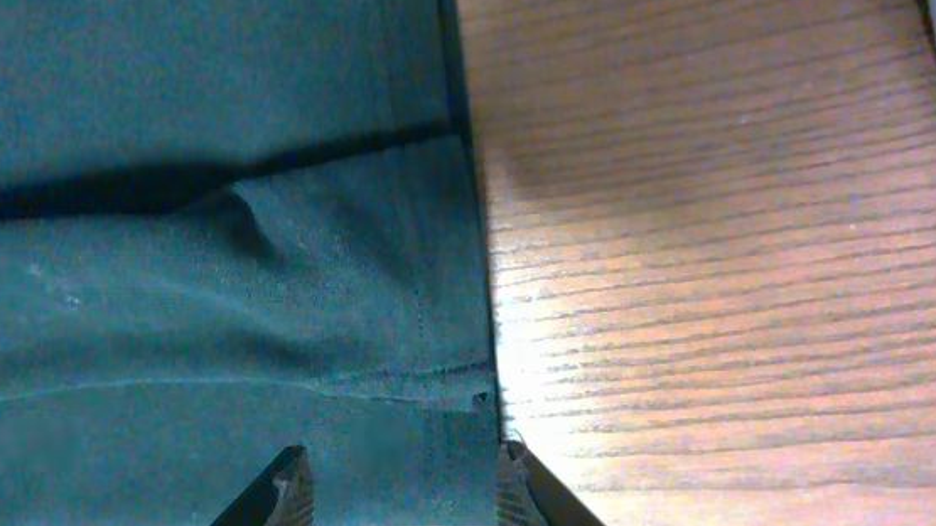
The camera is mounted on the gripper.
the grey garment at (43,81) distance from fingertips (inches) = 6
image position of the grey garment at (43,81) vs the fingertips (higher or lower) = higher
